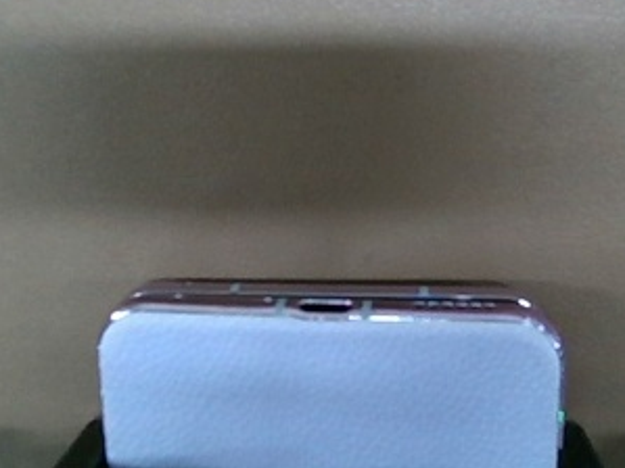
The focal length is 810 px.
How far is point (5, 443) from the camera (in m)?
0.144
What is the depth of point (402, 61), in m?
0.129
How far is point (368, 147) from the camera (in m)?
0.132
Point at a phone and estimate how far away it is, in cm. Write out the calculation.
Location: (331, 450)
Edges: (107, 458), (557, 458)
Size in the image = 557 - 107 = 450 px
Actual size ~ 7.2 cm
Depth = focal length * actual size / size in the image = 810 * 7.2 / 450 = 13.0 cm
